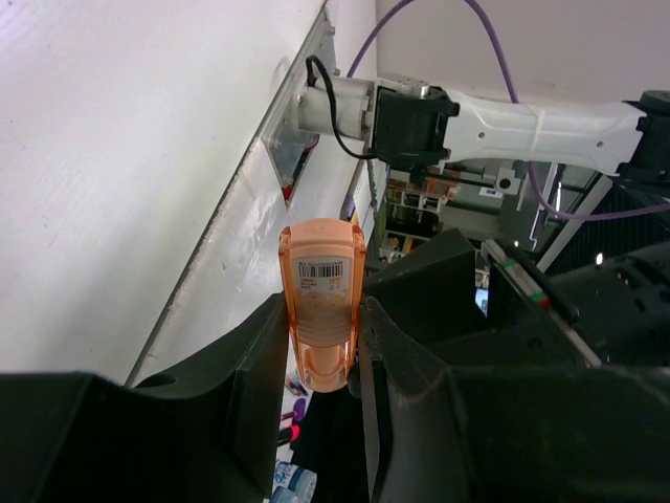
Q1. The surface at (235, 233) vs the barcode label at (321, 271): how much deeper into the scene is the first in m? Digits only.
A1. 0.264

Q2. Could you check if the orange stub at (321, 314) is closer to the camera than 0.07m?
A2. No

Q3. Which sits in front relative to the camera, the surface at (538, 375) or the surface at (552, 101)?
A3. surface at (538, 375)

Q4. Work out how far the surface at (552, 101) is from the surface at (287, 444). (in m) Digits only.
A4. 0.774

Q5. How far is the surface at (192, 184) from where the picture was taken in m? Digits only.
A5. 0.316

Q6. Does the surface at (287, 444) lie farther from the camera than the surface at (154, 149)?
A6. Yes

